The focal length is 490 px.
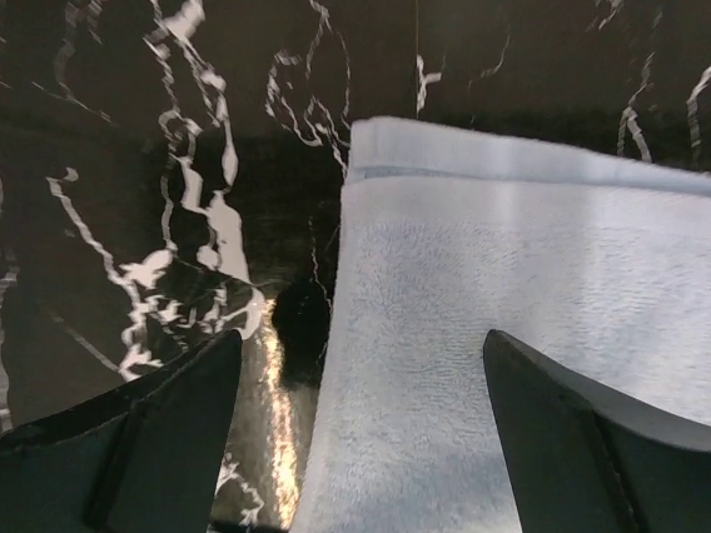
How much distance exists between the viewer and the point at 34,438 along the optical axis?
0.071 meters

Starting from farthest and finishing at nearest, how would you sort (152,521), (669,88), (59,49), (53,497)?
1. (59,49)
2. (669,88)
3. (152,521)
4. (53,497)

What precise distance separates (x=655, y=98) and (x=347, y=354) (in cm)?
12.4

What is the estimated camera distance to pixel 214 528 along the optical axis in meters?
0.184

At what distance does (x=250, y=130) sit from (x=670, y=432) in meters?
0.142

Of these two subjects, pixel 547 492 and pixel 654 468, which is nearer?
pixel 654 468

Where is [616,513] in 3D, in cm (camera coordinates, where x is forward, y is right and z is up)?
(7.0, 3.9, -3.7)

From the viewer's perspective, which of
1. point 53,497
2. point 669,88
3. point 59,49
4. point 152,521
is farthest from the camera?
point 59,49

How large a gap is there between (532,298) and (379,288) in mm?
48

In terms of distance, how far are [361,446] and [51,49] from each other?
0.172 meters

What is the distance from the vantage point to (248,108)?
6.44 inches

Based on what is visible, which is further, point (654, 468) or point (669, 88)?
point (669, 88)

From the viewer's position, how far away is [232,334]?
0.474ft

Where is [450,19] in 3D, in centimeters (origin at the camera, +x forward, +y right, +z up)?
(15.1, 2.9, 7.6)

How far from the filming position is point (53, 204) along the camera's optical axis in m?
0.178

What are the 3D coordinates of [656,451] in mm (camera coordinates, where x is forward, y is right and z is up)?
(61, 39, -24)

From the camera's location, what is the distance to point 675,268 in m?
0.145

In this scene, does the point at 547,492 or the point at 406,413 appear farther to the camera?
the point at 406,413

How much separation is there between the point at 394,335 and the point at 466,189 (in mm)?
52

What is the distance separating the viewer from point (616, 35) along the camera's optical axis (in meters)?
0.145

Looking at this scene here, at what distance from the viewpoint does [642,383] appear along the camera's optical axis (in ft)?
0.484

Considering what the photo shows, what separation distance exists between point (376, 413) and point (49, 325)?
0.126 m

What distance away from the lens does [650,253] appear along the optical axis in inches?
5.76
